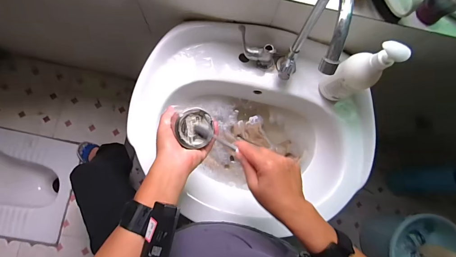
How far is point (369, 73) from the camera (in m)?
0.50
